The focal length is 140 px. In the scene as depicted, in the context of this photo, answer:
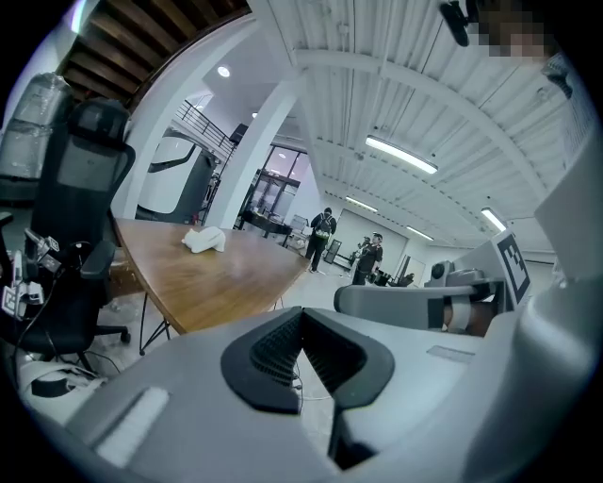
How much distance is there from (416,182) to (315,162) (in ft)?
8.277

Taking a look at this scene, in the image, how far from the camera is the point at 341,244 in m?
5.606

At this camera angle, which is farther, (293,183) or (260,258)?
(293,183)

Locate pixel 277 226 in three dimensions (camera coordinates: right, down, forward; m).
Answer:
(-0.354, -0.187, 2.074)

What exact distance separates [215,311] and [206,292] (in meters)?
0.061

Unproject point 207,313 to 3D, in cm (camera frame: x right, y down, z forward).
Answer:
(-17.8, 14.1, 22.4)

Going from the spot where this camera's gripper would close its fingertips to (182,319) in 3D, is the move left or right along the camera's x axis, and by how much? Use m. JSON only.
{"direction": "left", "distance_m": 0.209}

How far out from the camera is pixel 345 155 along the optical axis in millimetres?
2786

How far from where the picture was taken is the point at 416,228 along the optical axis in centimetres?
461.5

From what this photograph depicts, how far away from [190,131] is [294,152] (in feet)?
15.292

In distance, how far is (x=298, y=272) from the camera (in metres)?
0.704

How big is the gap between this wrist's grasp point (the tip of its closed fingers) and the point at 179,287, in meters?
0.304

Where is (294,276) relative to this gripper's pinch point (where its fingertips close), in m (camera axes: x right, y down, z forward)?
(-0.039, 0.114, 0.512)

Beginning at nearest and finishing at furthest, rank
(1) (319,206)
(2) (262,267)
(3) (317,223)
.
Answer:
1. (2) (262,267)
2. (3) (317,223)
3. (1) (319,206)

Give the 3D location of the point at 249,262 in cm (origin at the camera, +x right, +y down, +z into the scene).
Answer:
(-21.1, 9.4, 55.3)

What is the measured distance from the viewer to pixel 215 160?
1365mm

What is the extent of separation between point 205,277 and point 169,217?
1.397m

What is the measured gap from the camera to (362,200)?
4752mm

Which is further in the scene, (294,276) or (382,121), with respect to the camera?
(382,121)

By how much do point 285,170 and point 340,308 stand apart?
7343 mm

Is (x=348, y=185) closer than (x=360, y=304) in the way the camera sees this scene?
No

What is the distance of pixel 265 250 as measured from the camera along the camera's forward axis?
0.835 metres

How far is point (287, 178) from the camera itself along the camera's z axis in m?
6.449

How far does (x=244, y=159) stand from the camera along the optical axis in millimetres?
1315

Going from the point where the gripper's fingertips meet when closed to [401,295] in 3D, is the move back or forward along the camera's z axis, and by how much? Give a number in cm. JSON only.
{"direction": "back", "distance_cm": 2.5}

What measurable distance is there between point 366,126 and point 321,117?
82.1 cm

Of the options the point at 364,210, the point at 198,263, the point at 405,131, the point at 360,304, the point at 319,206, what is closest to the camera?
the point at 360,304
